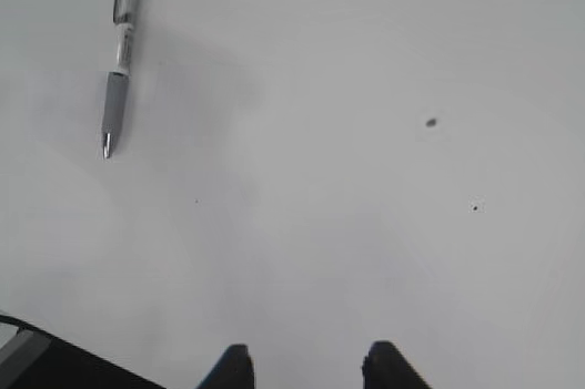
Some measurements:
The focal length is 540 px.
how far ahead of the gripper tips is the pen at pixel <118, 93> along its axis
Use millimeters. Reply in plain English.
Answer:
In the gripper's forward direction, the gap from the tips to the pen at pixel <118, 93> measures 271 mm.
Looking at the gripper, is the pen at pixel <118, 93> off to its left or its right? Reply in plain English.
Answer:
To reach the pen at pixel <118, 93>, the hand has to go left.
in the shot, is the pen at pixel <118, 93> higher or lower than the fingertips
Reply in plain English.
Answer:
The pen at pixel <118, 93> is higher in the shot.
